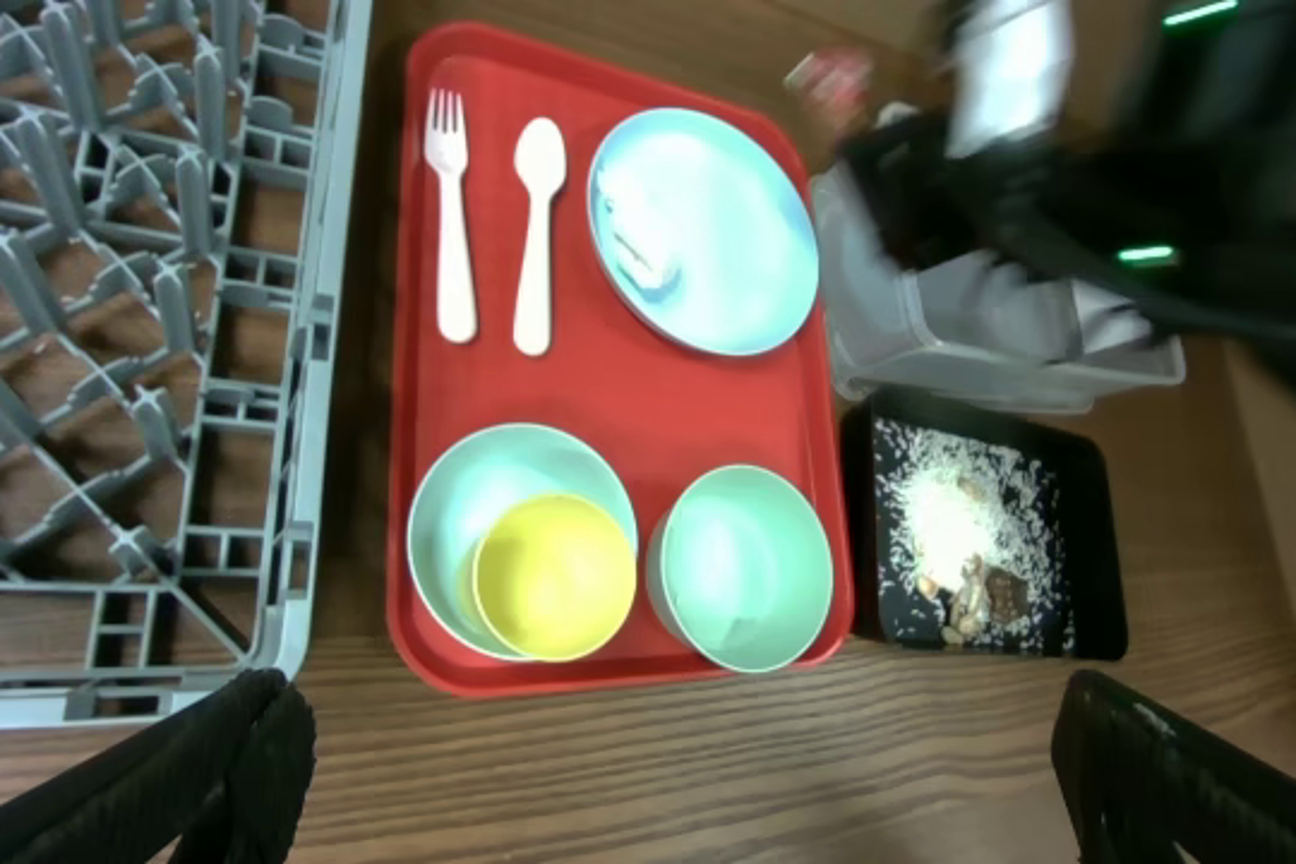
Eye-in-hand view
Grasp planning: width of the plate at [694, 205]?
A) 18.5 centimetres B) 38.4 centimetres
A

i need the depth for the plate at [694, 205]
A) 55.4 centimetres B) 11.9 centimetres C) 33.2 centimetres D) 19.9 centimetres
A

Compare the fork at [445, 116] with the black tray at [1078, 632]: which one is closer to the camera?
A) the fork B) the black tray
A

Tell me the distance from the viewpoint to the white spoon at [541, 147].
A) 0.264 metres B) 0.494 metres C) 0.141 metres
B

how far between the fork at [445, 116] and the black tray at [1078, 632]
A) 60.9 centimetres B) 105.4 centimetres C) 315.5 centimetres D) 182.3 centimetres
A

